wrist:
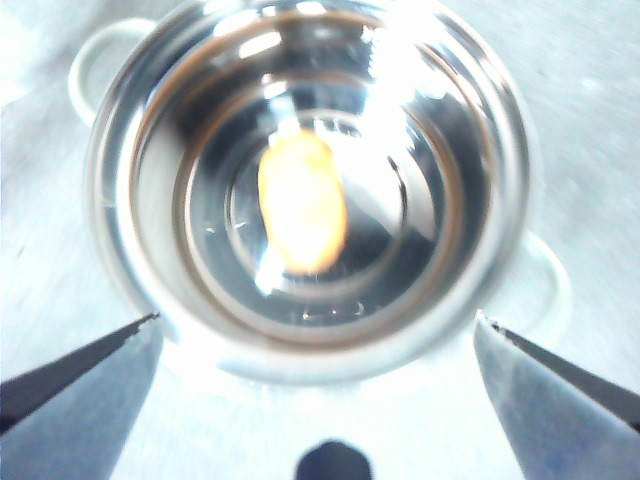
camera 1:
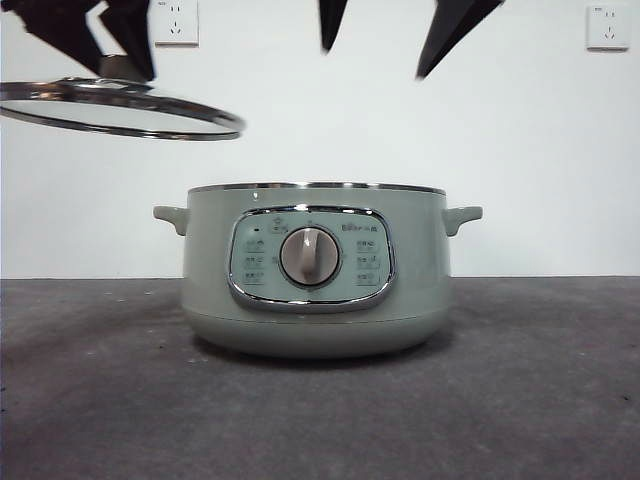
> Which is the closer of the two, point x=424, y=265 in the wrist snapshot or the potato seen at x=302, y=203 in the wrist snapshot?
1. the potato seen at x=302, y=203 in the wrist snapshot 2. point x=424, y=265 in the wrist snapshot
1
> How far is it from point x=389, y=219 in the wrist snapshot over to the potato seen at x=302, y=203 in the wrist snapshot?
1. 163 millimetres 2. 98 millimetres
2
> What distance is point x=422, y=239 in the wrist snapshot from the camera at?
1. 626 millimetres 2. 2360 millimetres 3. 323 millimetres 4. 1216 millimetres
3
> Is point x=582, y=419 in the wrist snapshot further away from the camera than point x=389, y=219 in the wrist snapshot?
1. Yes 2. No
2
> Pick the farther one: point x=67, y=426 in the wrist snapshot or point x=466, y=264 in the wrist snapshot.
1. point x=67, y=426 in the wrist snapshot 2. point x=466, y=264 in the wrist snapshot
2
